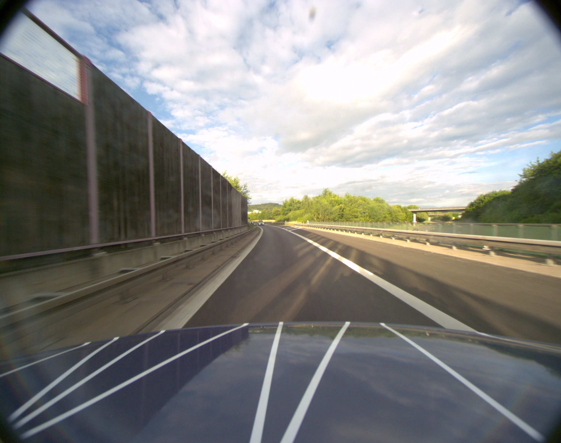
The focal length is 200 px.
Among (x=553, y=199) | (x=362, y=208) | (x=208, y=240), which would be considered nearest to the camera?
(x=208, y=240)

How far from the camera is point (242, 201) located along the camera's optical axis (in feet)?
82.3

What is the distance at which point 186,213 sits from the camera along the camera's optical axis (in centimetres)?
863

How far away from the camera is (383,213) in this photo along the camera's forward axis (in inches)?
2702

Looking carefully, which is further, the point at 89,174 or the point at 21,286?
the point at 89,174

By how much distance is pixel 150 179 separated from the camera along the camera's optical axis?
20.4 feet

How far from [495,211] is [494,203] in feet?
67.5

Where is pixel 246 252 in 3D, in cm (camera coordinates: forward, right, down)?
(1084, -193, 158)

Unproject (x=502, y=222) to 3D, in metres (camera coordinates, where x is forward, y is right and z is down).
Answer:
(39.36, 44.12, -0.19)

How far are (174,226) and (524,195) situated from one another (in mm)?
56826

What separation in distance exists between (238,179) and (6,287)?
4369 cm

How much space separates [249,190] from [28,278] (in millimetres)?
46462

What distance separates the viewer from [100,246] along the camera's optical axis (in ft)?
14.5

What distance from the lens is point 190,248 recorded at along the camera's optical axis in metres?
8.58

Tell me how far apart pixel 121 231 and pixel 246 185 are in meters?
43.6

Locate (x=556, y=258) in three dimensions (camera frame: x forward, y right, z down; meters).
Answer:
(4.59, 6.41, 0.80)

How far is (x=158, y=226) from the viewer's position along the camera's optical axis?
655cm

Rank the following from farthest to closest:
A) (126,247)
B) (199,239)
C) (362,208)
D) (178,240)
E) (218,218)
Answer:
(362,208), (218,218), (199,239), (178,240), (126,247)

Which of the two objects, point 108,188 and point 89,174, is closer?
point 89,174

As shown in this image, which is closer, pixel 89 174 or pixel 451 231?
pixel 89 174

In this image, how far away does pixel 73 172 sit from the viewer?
3847mm

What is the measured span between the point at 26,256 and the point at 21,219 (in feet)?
1.88

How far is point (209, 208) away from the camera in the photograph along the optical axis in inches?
459
